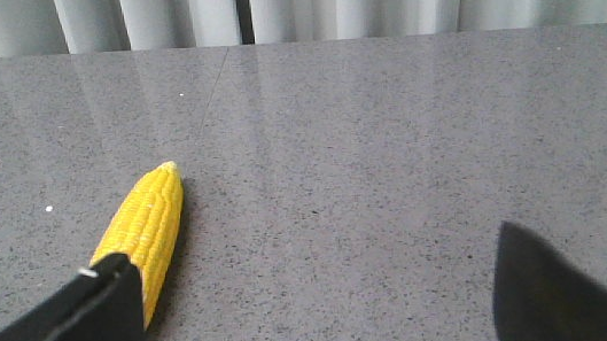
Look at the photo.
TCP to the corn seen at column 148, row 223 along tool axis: 25.1 centimeters
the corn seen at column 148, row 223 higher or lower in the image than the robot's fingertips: higher
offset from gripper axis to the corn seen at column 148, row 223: 11.9 centimeters left, then 12.7 centimeters down
